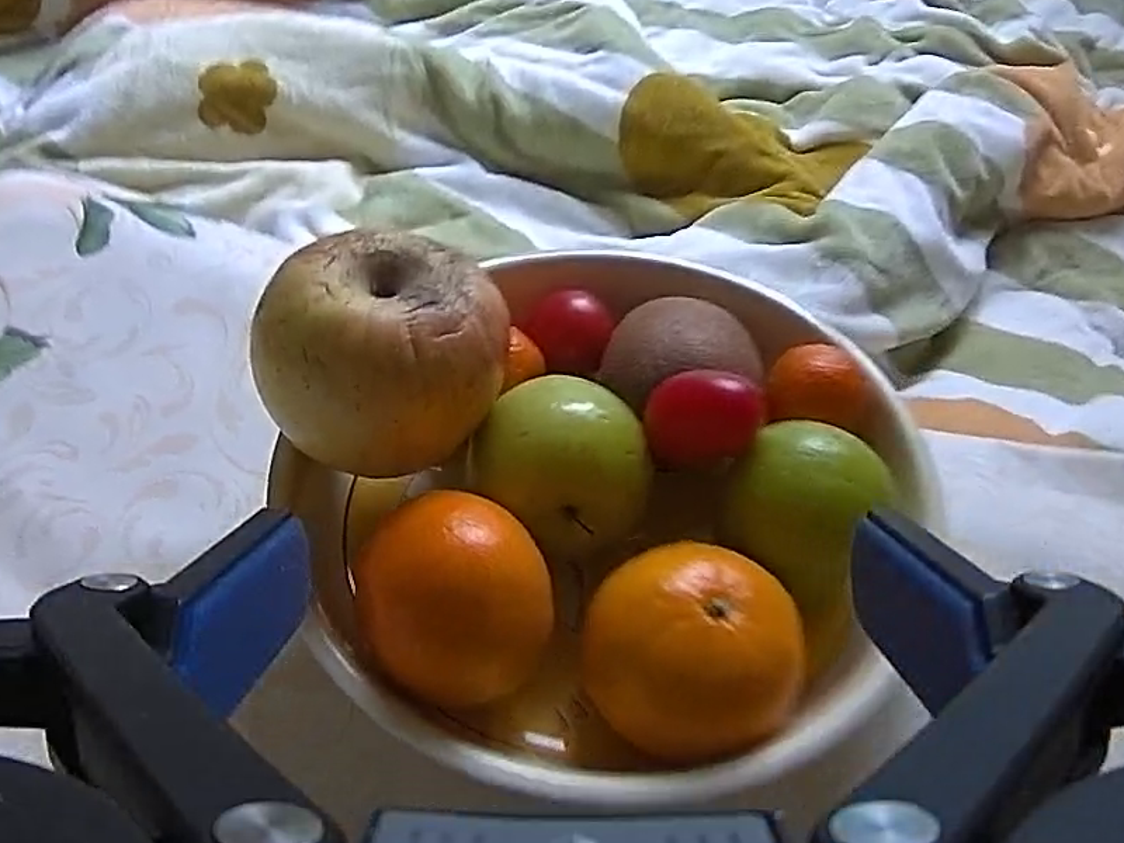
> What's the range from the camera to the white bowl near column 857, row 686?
It's 25.0 cm away.
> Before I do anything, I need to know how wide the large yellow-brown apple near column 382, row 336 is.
6.8 cm, roughly.
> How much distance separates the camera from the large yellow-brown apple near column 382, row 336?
About 26.0 cm.
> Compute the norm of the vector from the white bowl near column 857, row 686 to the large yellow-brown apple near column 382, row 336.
That's roughly 15.2 cm.
